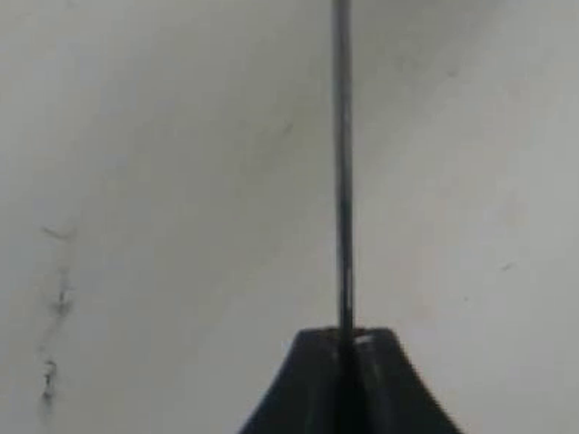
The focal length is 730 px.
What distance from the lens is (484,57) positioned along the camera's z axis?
227 mm

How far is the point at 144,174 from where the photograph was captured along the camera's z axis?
0.23 metres

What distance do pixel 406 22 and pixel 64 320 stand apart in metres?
0.14

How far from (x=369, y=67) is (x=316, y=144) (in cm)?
3.0

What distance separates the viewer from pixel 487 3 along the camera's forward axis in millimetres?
226

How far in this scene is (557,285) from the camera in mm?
234

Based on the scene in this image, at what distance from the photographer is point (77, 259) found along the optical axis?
0.757 feet

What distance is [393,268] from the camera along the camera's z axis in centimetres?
23.2

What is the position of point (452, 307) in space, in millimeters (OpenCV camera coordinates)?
(53, 29, 234)

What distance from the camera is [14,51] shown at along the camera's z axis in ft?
0.74

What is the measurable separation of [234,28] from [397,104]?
56 millimetres

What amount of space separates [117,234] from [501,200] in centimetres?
12.2

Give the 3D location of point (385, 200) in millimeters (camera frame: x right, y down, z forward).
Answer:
(31, -5, 231)

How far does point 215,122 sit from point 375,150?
0.05 m

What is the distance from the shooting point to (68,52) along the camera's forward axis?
22.5 cm

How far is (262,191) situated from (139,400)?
7.6cm

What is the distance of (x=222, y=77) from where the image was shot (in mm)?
227

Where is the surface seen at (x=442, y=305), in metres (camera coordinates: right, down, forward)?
(0.049, 0.029, 0.234)
